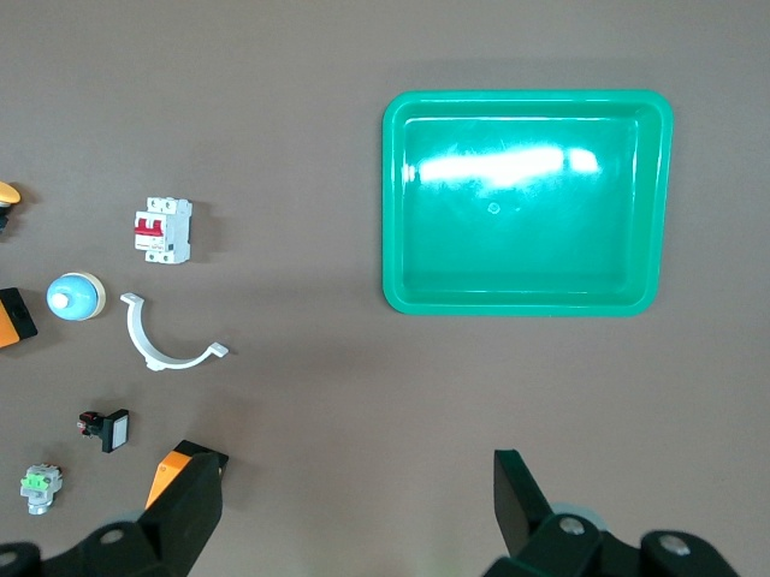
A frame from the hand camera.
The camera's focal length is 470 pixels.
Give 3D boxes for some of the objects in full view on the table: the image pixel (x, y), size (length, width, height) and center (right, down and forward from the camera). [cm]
white circuit breaker: [161, 231]; [7.7, 4.2, 6.8]; [-26.4, -7.0, 56.5] cm
green plastic tray: [534, 202]; [32.9, 26.0, 2.9]; [16.3, -9.9, 55.9] cm
white curved plastic handle: [157, 361]; [15.1, 7.4, 2.0]; [-28.7, 7.2, 61.3] cm

